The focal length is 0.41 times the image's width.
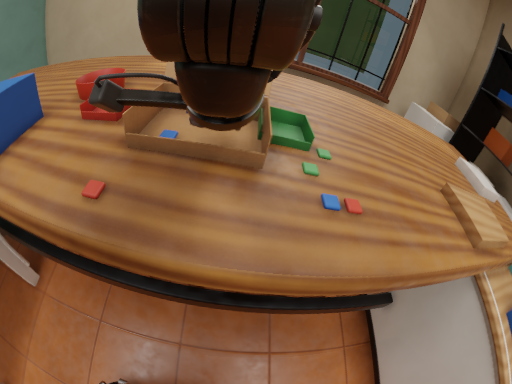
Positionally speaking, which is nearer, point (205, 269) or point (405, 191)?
point (205, 269)

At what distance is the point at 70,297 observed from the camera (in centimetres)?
63.9

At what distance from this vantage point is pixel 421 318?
50.6 cm

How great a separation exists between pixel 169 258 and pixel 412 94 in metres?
2.711

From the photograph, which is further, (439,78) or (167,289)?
(439,78)

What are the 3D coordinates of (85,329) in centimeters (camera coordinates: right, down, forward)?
(-75.2, 60.6, 57.2)

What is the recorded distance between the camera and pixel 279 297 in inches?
25.37

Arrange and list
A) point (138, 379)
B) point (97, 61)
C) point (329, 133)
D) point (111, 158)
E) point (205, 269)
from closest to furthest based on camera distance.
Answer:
point (205, 269) → point (111, 158) → point (329, 133) → point (138, 379) → point (97, 61)

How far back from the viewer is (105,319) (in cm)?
64.4

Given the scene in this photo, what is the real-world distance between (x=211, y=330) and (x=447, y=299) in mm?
918

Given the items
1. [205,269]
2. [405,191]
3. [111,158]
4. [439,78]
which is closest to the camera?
[205,269]

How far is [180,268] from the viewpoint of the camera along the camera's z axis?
19.1 cm

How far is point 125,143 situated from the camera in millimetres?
295

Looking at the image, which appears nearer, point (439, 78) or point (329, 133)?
point (329, 133)

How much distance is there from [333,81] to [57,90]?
2.048m

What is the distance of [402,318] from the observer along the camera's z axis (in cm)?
59.7

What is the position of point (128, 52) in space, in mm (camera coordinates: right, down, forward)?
(-1306, -1429, 1556)

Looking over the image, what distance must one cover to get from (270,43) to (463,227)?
598 millimetres

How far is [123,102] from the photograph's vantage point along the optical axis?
120 millimetres

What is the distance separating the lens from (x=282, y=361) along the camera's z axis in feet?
2.311

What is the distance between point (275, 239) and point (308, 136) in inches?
9.43

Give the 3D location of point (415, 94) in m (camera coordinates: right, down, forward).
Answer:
(1.828, -1.117, 1.756)

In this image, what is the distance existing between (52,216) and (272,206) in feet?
0.940
